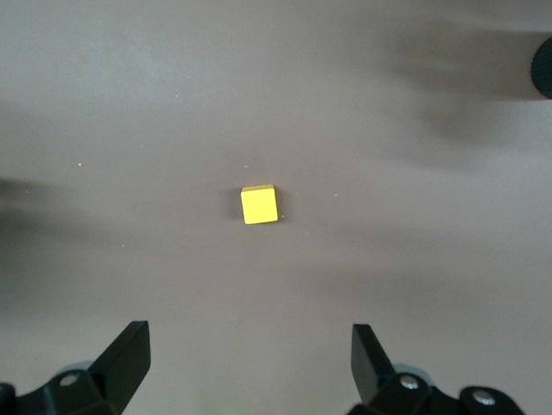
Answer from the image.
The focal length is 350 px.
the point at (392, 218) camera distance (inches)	22.3
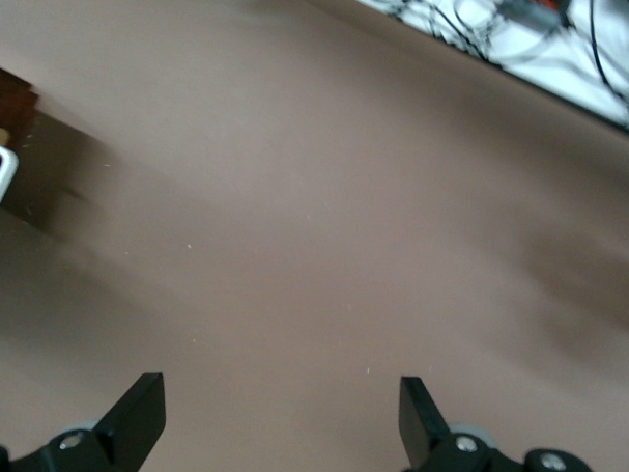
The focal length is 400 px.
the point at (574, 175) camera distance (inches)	23.0
